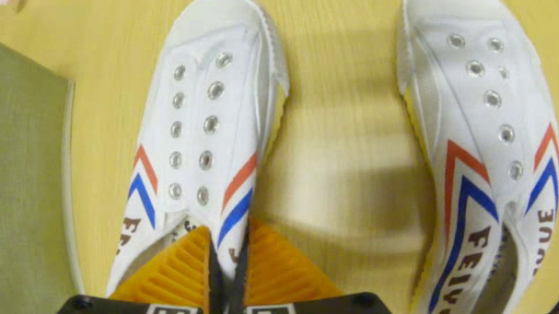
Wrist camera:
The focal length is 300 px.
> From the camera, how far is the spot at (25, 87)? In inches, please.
About 7.2 inches.
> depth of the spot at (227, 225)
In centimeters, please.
I'd estimate 12.7 centimeters.
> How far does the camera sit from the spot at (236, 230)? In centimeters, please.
It's roughly 12.7 centimeters from the lens.
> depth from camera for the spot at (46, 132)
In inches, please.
8.2 inches.
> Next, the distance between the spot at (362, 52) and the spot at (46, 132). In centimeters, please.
That's roughly 26.9 centimeters.
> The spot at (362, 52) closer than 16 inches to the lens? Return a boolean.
true
